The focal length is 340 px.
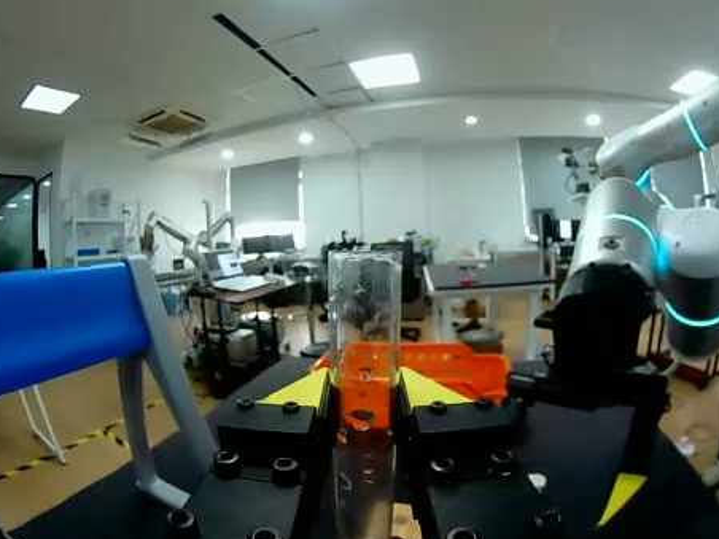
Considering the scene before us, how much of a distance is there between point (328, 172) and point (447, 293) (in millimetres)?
4225

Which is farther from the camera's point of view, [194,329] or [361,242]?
[361,242]

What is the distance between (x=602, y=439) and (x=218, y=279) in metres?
2.221

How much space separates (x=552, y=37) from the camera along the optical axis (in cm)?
197.9

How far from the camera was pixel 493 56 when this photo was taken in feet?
8.076

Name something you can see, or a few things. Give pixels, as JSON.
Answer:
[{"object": "test tube", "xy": [363, 323]}]

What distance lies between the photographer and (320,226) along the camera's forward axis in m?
5.569

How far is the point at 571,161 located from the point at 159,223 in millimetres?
3104

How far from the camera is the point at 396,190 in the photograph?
204.33 inches

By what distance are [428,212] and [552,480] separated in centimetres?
503.3

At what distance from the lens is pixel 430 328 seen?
352.1 centimetres

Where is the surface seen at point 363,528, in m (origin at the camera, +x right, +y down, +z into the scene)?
(0.001, 0.088, 0.090)

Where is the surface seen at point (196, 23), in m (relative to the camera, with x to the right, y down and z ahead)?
(-1.175, -1.723, 1.714)

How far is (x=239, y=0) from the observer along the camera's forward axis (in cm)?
157.7

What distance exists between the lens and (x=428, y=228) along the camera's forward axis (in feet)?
16.849

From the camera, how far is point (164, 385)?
8.69 inches

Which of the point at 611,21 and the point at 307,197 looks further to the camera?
the point at 307,197

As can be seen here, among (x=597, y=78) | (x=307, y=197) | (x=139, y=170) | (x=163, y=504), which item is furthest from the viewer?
(x=307, y=197)
